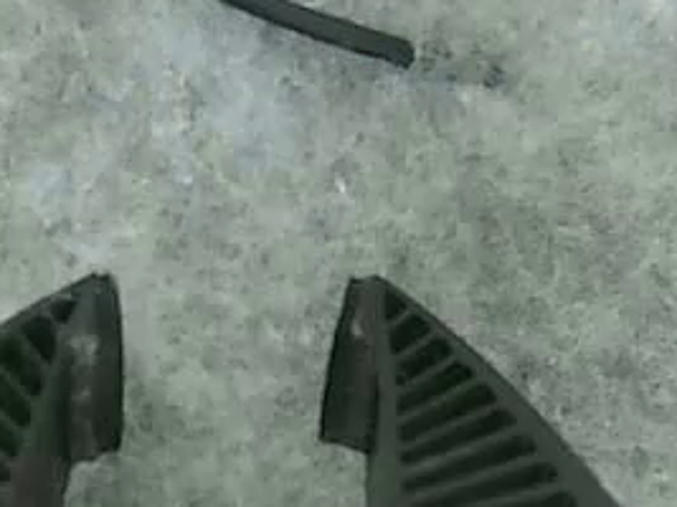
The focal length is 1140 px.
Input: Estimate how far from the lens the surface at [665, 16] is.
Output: about 15.6 cm
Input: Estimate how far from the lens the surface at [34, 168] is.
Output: about 12.4 cm
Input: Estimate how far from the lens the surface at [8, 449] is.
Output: about 10.0 cm
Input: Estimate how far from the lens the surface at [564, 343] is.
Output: about 15.2 cm
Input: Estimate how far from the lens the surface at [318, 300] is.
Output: about 13.8 cm
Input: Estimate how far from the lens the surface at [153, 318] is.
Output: about 13.0 cm
